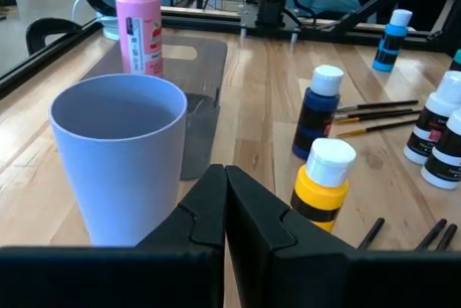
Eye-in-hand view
> If I tell a helper to swap the pink bottle at (137, 2) with the yellow-orange bottle at (321, 185), in which direction would they carry the yellow-orange bottle at (321, 185) across the image, left or right?
left
> If my eyes are on the yellow-orange bottle at (321, 185) and I'm where the camera is, should I glance left or right to spot the pink bottle at (137, 2)?
left
